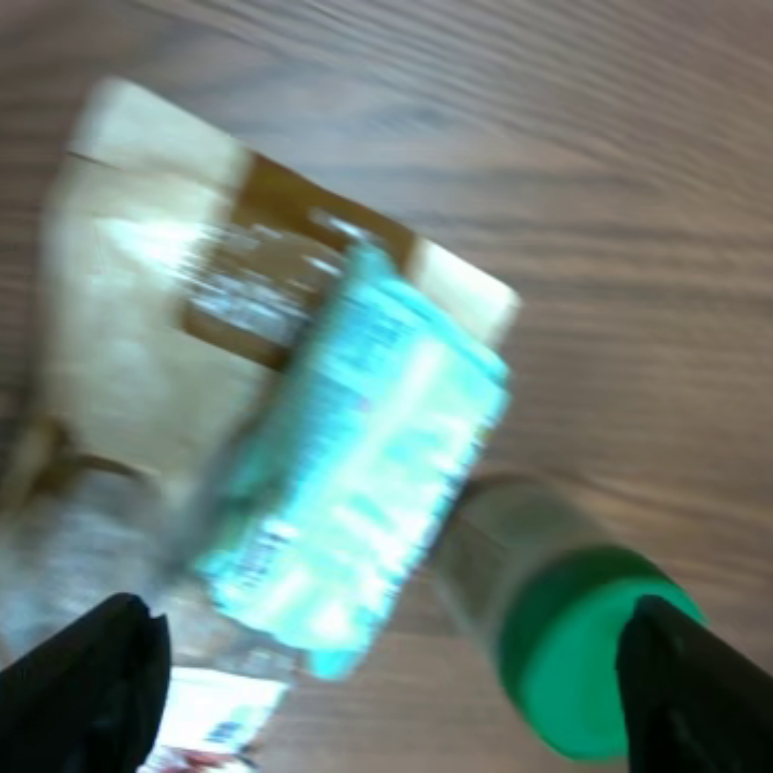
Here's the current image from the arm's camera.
What forward distance along the gripper's axis separates the fingertips from the teal packet at <370, 436> (centimetres)?

12.0

